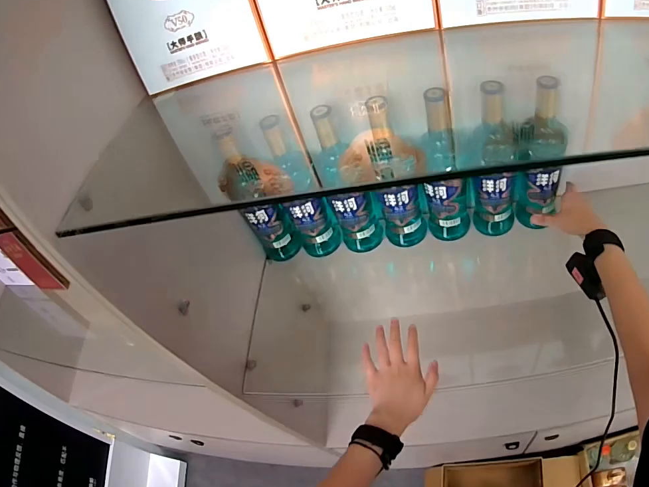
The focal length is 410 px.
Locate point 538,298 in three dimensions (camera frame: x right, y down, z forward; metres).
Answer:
(0.455, 0.128, 0.793)

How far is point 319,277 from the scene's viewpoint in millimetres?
842

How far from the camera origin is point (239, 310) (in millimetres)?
664

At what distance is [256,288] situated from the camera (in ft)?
2.38

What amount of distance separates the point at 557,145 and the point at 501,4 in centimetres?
26.0

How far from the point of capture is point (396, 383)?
0.52 metres

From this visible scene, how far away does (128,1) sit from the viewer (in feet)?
1.17

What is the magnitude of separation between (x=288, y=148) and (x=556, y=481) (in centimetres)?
118.9

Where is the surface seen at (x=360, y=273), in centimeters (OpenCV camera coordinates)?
(7.1, 5.9, 81.3)

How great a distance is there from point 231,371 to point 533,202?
0.55 meters

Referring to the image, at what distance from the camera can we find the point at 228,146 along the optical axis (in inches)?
23.67

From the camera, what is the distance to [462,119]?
1.790ft

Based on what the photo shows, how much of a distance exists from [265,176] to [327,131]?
0.11m

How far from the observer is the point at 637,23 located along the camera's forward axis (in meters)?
0.29

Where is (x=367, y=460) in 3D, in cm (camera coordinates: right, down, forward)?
(3.6, 24.9, 42.2)

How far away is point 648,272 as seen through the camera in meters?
0.83
